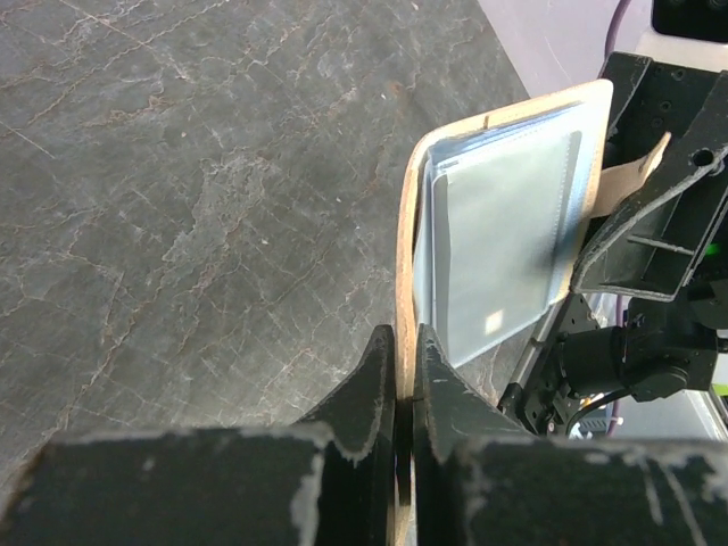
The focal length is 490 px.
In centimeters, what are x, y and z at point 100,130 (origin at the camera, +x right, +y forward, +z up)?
(-13.3, 26.4, 7.3)

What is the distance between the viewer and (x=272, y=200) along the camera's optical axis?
320 millimetres

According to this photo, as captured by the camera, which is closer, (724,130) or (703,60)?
(724,130)

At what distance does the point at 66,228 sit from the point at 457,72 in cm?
41.1

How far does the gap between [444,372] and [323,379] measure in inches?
8.45

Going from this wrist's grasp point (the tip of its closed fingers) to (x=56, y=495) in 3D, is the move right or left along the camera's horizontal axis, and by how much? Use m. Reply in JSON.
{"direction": "left", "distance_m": 0.033}

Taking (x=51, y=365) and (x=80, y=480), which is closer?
(x=80, y=480)

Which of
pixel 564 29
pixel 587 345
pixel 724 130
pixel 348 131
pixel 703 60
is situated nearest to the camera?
pixel 724 130

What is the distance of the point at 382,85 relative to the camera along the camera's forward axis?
0.42m

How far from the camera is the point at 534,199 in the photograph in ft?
0.54

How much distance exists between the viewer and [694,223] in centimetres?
20.2

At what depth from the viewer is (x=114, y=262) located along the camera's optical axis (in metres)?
0.25

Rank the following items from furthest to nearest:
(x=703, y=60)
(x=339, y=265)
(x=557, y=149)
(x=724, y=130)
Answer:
(x=339, y=265) > (x=703, y=60) > (x=724, y=130) > (x=557, y=149)

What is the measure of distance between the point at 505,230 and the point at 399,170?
0.26m

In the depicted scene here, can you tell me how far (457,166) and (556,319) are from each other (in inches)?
16.32

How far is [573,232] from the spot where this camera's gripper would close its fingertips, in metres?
0.09

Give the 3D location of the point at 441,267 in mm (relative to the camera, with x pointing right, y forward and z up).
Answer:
(25, 156, 2)

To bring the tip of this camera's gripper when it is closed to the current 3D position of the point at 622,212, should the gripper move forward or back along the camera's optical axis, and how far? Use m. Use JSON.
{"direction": "forward", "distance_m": 0.033}

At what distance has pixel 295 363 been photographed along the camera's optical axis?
0.30 metres

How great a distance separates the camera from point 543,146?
0.15 meters

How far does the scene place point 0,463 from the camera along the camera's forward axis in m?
0.20

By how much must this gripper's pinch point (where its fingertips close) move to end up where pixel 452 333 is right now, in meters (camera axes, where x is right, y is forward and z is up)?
(0.019, 0.029, -0.003)

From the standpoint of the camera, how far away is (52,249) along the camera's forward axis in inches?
9.29

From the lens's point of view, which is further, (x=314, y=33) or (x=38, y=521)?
(x=314, y=33)

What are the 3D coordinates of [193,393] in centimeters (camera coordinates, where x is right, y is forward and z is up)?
(-8.5, 25.8, -6.1)

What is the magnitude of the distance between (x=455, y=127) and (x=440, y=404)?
85 millimetres

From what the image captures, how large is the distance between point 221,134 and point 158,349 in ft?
0.44
